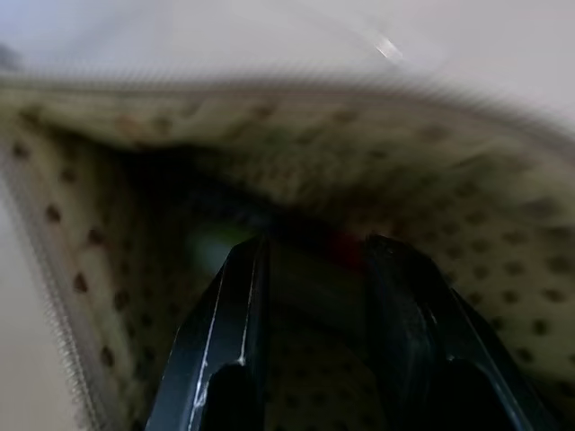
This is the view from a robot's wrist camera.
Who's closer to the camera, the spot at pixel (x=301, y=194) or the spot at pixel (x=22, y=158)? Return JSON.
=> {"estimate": "spot at pixel (x=22, y=158)"}
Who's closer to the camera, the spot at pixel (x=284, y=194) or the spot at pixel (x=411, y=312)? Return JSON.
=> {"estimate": "spot at pixel (x=411, y=312)"}
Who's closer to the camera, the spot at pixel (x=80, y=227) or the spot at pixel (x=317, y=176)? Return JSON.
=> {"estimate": "spot at pixel (x=80, y=227)"}
